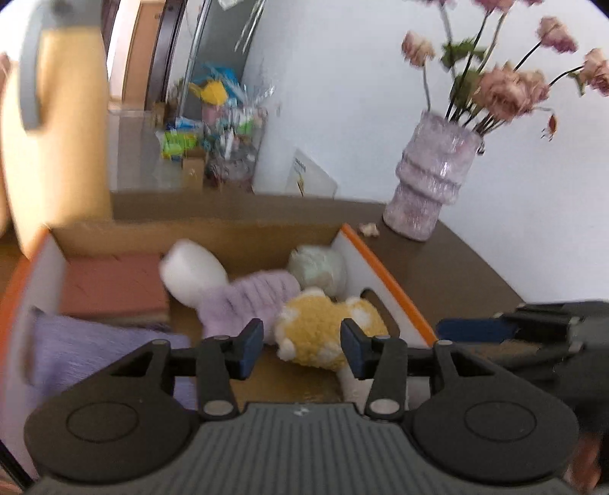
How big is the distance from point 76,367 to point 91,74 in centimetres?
25.4

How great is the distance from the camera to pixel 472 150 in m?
0.418

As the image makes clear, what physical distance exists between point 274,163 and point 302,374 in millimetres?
1622

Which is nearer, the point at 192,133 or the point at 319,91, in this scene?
the point at 319,91

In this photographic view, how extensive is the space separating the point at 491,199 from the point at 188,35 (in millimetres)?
4268

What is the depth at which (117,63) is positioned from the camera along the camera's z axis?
9.602 feet

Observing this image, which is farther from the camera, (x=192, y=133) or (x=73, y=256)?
(x=192, y=133)

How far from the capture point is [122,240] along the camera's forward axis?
231 mm

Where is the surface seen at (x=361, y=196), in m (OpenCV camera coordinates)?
(0.217, -0.210, 1.019)

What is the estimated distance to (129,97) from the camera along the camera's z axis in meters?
3.395

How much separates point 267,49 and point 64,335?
238.9cm

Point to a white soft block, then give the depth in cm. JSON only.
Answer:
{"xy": [190, 267], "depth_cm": 23.5}

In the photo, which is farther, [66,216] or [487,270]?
[487,270]

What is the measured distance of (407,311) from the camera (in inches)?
9.63

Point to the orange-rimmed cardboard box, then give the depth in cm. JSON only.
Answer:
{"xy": [385, 278], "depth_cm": 27.4}

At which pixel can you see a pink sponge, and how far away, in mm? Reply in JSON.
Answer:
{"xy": [110, 281], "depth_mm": 211}

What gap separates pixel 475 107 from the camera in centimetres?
34.5

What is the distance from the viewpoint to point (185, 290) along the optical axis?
228 mm

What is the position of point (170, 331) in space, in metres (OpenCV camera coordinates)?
(-0.114, 0.067, 0.221)

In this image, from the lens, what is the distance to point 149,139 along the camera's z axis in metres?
2.715

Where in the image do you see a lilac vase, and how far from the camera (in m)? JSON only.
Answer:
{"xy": [434, 182], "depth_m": 0.457}

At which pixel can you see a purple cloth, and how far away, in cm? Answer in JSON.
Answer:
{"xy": [88, 342], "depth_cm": 15.1}
